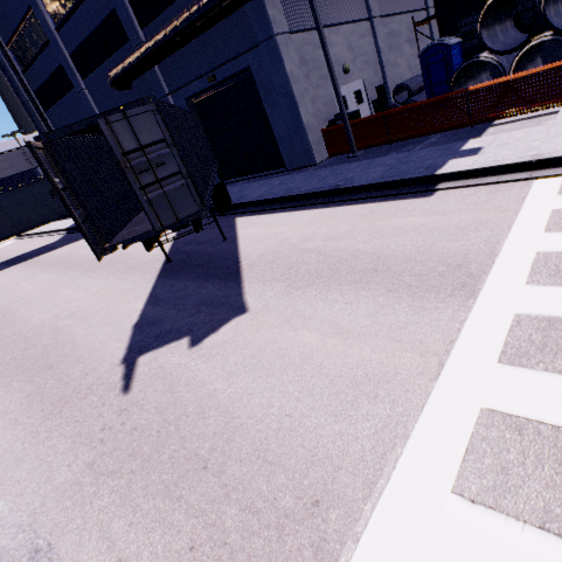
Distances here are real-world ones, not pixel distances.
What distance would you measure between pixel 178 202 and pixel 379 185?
16.9 feet

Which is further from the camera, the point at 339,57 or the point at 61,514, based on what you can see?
the point at 339,57

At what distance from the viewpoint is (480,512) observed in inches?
101

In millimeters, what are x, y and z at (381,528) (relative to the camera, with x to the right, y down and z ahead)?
(732, 1771, 2739)

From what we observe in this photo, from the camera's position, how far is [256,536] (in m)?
3.06

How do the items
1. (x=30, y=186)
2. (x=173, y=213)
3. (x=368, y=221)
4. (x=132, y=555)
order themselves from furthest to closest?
(x=30, y=186), (x=368, y=221), (x=173, y=213), (x=132, y=555)

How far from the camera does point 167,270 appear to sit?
10301 millimetres

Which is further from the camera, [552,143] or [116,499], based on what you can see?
[552,143]

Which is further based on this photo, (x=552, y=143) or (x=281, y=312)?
(x=552, y=143)

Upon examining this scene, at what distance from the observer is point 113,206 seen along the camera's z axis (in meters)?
9.05

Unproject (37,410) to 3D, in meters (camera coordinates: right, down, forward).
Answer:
(-3.71, 1.97, 6.17)

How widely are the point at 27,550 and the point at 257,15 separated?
15983 millimetres

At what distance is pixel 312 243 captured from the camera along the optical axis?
8162 mm

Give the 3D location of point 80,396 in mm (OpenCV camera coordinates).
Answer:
(-3043, 1746, 6061)

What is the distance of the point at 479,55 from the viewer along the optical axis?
12.8 meters

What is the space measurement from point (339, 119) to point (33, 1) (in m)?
20.7

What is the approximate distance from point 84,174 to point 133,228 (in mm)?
1460

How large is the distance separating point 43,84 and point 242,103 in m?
19.0

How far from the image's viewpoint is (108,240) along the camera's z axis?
318 inches

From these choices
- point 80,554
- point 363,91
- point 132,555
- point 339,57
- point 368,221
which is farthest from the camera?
point 363,91

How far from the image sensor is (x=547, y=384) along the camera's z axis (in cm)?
315

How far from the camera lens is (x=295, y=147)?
1592 cm

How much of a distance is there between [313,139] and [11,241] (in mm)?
33972
